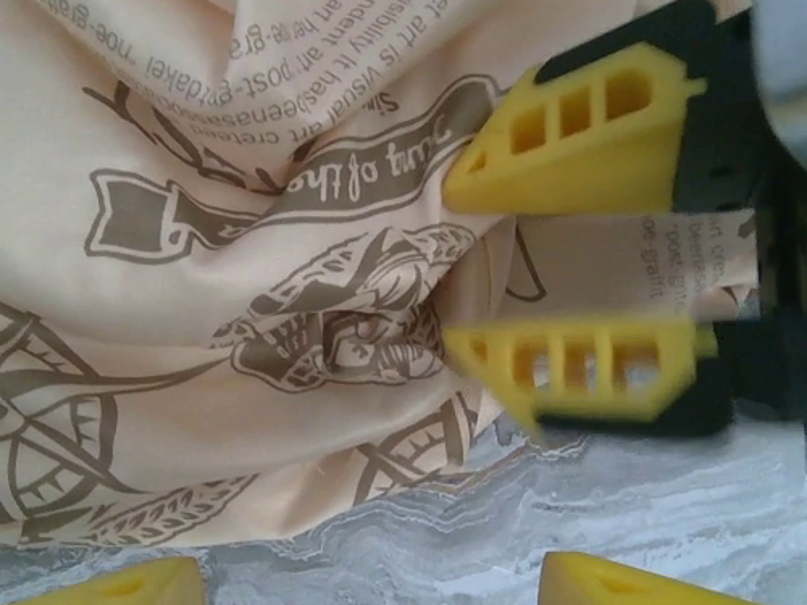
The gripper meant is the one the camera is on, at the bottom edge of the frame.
**Question:** Tell me which way, left or right, the TCP should go for the fabric @ (155, 267).
**Answer:** left

**Question:** In the wrist-mounted camera's picture, how far above or below the tool's aim does the fabric @ (155, 267) appear? Measure in centimeters. Round it.
**Answer:** 3 centimetres up

**Question:** distance from camera to the fabric @ (155, 267)? Measure in centimeters. Round it.
**Answer:** roughly 13 centimetres

